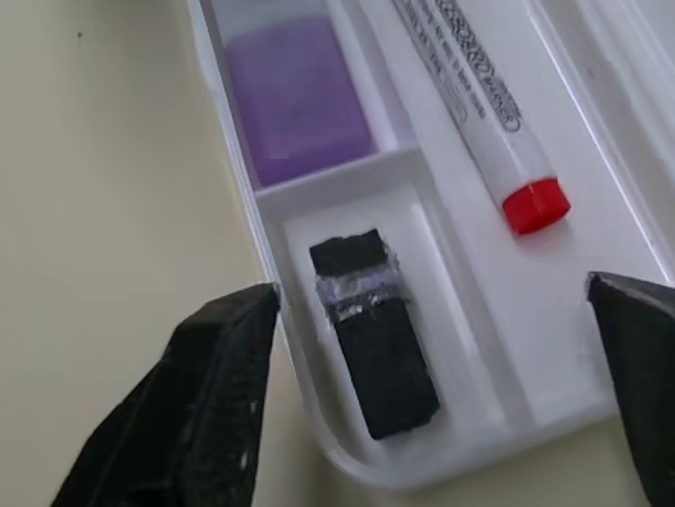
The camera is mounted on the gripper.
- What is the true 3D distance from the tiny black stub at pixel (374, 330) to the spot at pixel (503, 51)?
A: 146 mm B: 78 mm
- B
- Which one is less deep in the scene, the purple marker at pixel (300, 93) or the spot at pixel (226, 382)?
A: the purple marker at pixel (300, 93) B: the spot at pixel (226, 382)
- B
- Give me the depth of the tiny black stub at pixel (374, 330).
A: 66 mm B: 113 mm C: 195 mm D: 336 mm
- B
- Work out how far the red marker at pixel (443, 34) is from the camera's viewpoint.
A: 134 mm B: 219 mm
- A
